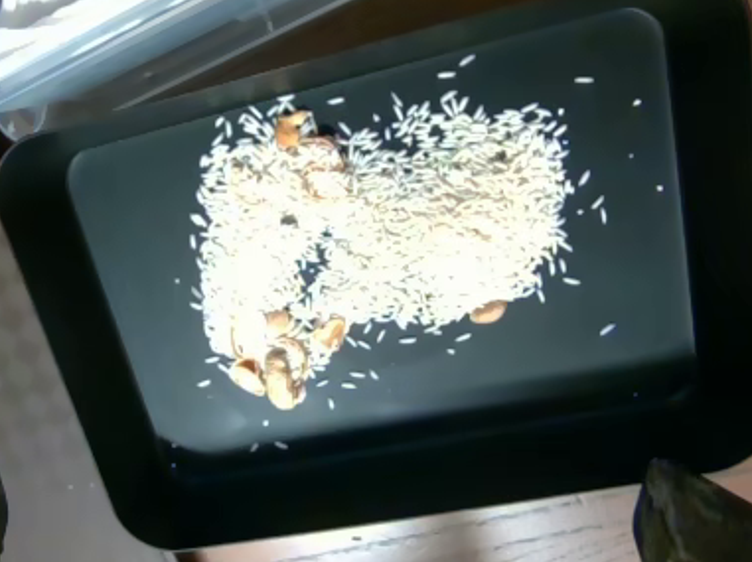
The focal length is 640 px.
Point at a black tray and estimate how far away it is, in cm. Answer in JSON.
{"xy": [535, 417], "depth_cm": 29.1}
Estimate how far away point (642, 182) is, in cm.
25.5
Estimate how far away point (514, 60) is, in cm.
24.6
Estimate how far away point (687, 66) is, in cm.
23.5
